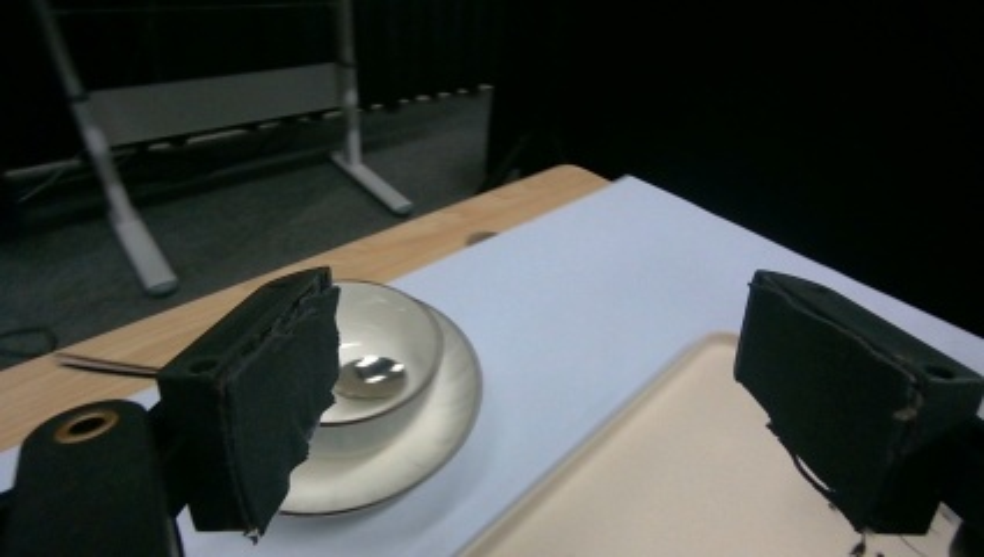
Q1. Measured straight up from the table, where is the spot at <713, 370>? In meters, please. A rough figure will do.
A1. 0.00 m

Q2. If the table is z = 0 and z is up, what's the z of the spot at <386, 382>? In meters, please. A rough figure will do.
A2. 0.03 m

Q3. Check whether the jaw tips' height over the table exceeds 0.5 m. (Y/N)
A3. N

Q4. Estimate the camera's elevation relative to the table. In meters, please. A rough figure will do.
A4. 0.28 m

